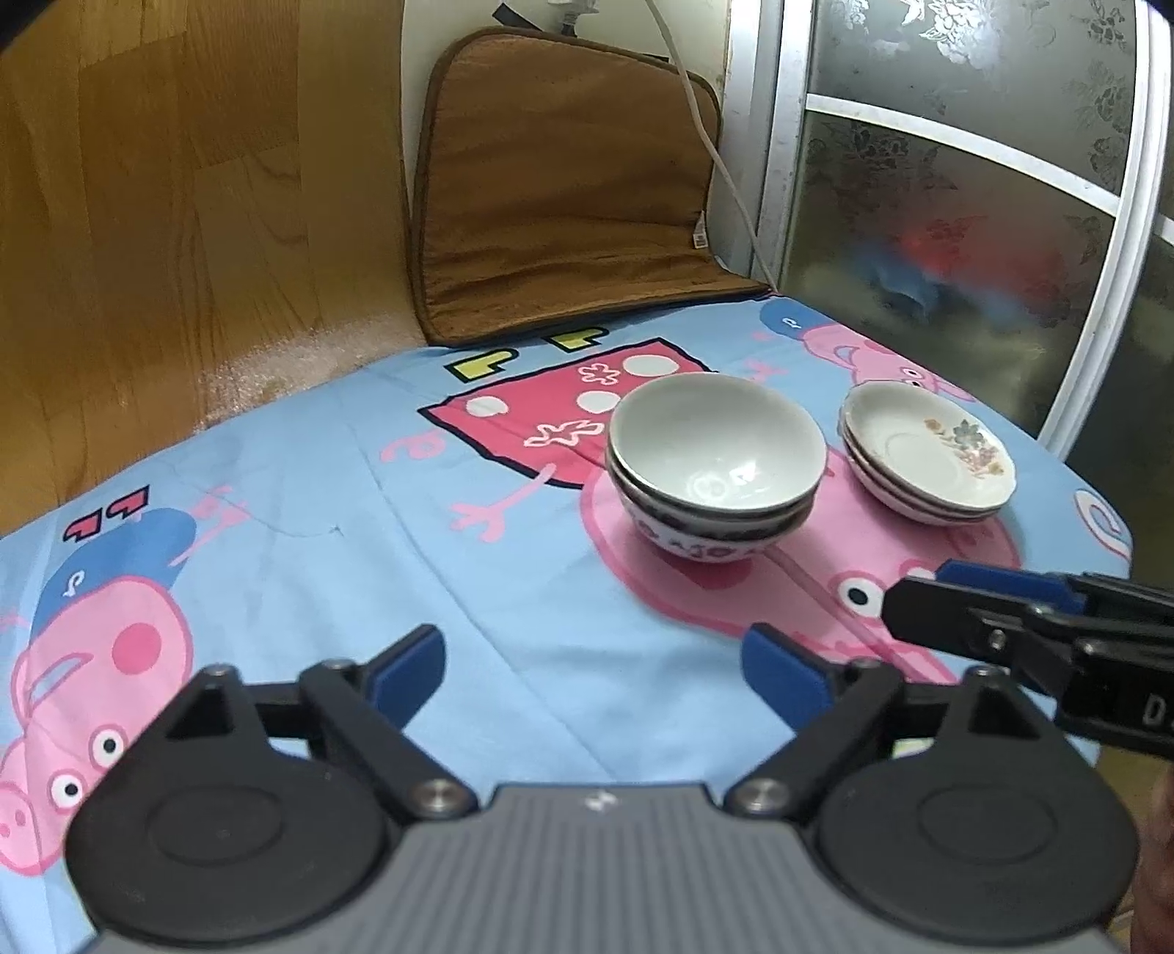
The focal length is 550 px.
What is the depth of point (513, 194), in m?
0.44
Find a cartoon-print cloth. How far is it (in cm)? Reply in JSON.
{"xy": [442, 488], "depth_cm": 27.6}
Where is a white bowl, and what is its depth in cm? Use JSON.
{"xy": [719, 445], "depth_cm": 24.0}
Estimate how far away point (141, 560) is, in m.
0.22
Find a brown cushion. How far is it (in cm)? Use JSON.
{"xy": [564, 166], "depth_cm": 45.4}
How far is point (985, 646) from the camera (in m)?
0.11
